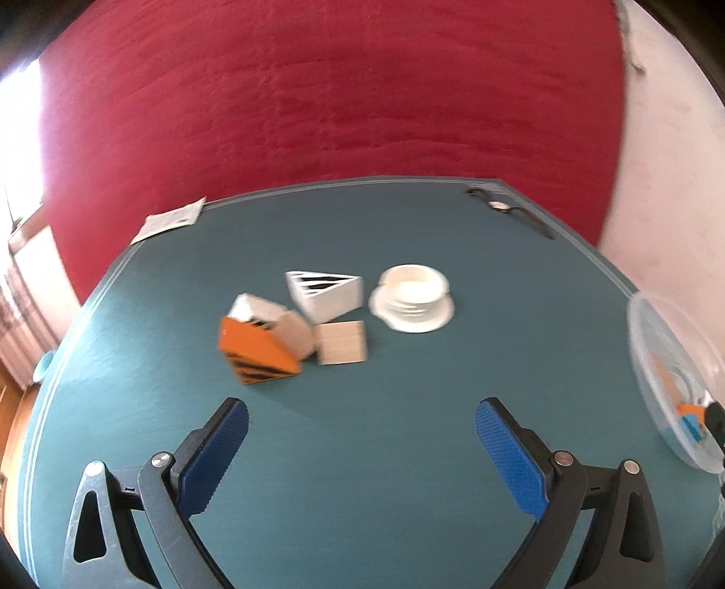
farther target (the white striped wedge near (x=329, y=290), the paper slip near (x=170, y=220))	paper slip
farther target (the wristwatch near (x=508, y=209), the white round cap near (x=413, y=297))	wristwatch
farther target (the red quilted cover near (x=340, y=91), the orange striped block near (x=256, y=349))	red quilted cover
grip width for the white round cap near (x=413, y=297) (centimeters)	7.2
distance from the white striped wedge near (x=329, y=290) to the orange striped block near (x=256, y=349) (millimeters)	67
